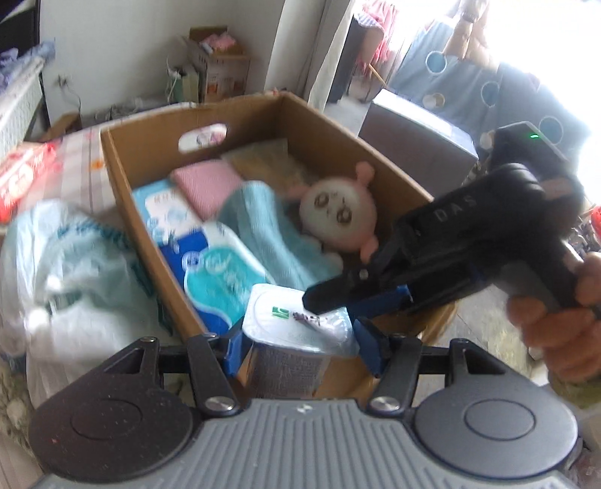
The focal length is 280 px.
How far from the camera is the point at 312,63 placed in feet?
4.62

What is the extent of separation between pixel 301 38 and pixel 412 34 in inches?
48.73

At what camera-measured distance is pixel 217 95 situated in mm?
1498

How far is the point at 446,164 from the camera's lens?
3.839 feet

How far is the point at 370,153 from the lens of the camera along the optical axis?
1.099ft

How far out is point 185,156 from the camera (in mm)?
361

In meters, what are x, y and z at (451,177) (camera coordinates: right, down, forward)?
(0.719, -0.382, 1.196)

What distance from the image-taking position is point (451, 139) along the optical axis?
1082 mm

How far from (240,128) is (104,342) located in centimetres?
36.3

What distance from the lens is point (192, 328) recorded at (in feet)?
0.45

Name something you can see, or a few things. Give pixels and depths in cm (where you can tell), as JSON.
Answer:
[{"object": "folded teal towel", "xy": [259, 222], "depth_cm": 28.6}, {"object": "pink cloth", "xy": [209, 184], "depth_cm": 33.0}, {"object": "round plush toy", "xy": [338, 214], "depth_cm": 31.7}, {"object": "red wipes pack", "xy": [23, 177]}, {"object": "open cardboard box", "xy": [188, 120], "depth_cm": 32.6}, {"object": "small white tub", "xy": [289, 361], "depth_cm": 12.3}]

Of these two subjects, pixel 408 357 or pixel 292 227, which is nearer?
pixel 408 357

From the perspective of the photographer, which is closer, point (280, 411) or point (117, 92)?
point (280, 411)

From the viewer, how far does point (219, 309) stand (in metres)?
0.22

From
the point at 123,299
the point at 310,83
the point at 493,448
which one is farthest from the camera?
the point at 310,83

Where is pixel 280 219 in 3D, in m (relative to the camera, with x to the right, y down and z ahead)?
(-0.027, -0.040, 0.310)

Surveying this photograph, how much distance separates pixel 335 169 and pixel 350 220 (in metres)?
0.11

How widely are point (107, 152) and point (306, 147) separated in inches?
11.34
